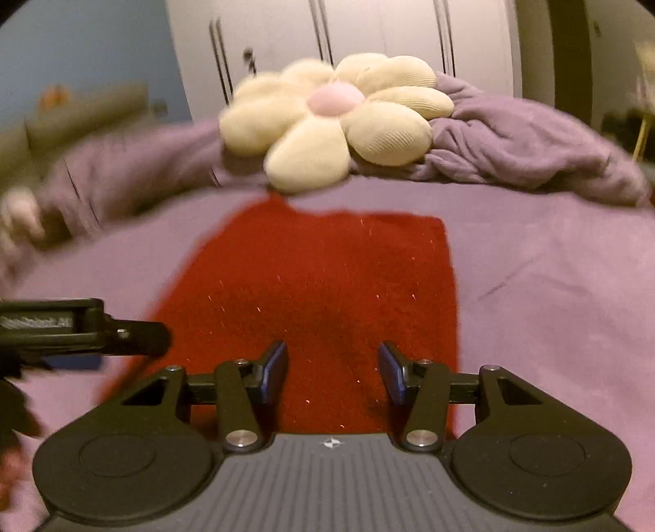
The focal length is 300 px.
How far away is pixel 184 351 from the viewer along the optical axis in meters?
0.147

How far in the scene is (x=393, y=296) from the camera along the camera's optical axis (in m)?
0.184

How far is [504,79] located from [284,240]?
2.054 metres

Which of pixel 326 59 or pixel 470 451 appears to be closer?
pixel 470 451

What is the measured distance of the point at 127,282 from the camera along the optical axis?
41.8cm

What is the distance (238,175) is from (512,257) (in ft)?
1.848

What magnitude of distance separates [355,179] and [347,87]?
27.7 cm

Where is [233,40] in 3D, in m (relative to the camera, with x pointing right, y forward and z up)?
(-0.737, 1.673, 1.771)

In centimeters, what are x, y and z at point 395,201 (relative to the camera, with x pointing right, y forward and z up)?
(9.8, 45.8, 12.1)

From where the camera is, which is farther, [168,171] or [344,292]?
[168,171]

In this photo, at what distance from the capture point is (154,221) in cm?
61.0

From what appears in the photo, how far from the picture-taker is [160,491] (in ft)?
0.120

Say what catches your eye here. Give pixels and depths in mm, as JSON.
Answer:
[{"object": "red knitted garment", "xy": [319, 295], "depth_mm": 176}, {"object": "cream flower-shaped cushion", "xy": [327, 119], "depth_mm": 578}, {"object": "bunched purple blanket", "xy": [511, 143], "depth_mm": 407}, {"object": "purple bedspread", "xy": [552, 307], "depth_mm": 230}]

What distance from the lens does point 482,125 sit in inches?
18.19

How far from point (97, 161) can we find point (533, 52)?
12.890 ft

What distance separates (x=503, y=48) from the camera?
1274mm

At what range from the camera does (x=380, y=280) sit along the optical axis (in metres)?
0.194

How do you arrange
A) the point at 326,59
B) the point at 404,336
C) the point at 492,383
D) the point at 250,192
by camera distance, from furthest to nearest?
the point at 326,59, the point at 250,192, the point at 404,336, the point at 492,383
